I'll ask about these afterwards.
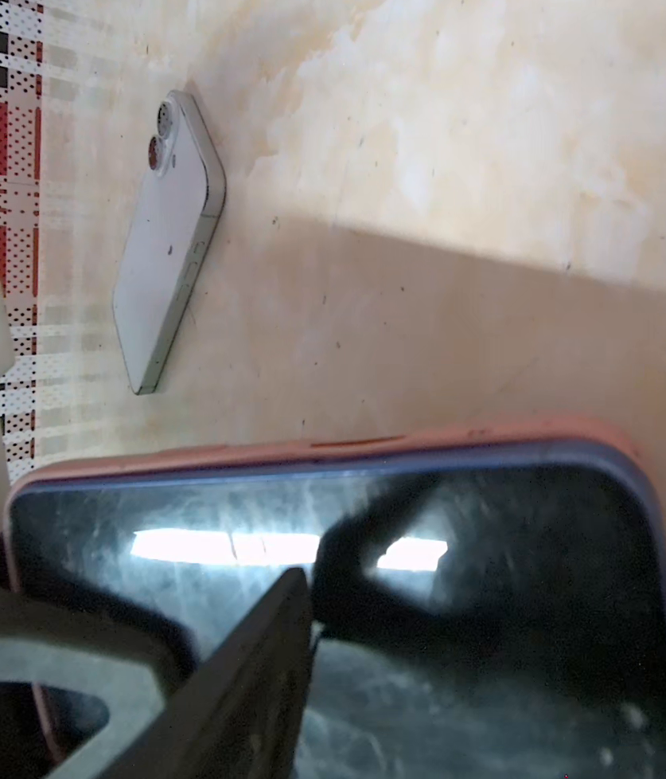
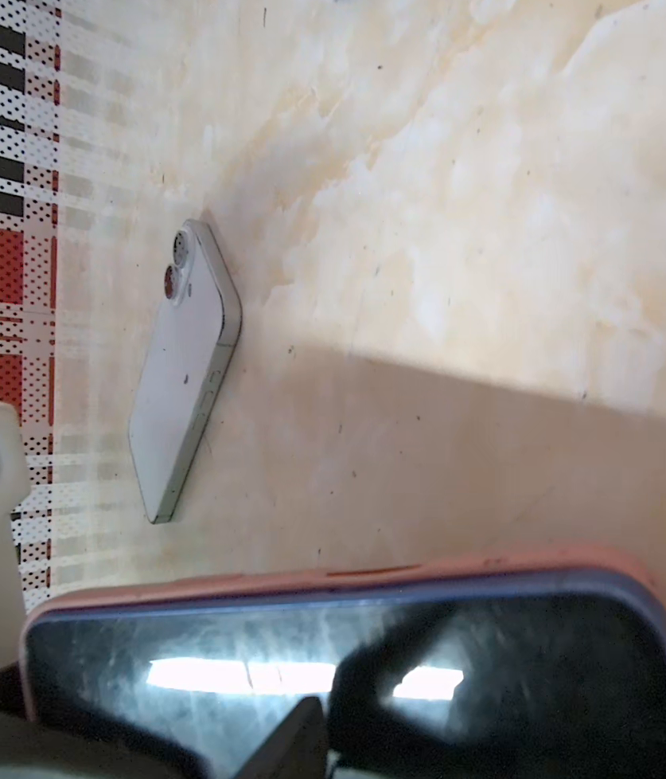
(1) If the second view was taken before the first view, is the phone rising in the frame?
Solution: yes
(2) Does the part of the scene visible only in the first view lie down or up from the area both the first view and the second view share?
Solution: down
